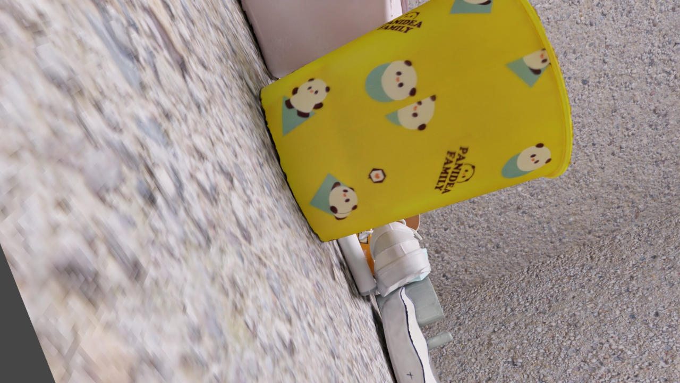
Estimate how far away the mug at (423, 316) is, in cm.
87.8
